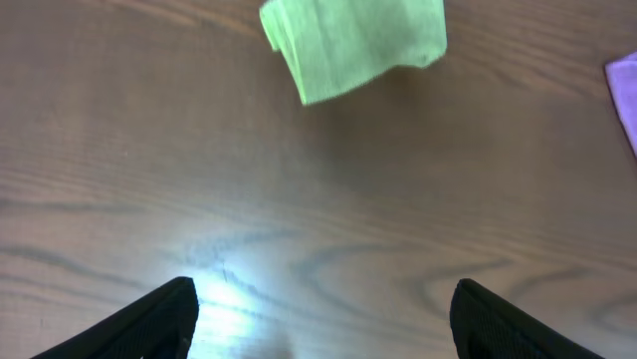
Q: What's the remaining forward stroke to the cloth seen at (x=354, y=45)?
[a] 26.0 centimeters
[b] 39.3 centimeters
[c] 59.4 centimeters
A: a
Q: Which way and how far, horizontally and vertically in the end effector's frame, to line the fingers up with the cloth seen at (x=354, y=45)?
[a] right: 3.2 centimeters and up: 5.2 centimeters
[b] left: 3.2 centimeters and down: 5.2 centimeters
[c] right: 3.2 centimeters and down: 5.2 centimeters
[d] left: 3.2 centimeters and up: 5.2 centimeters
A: a
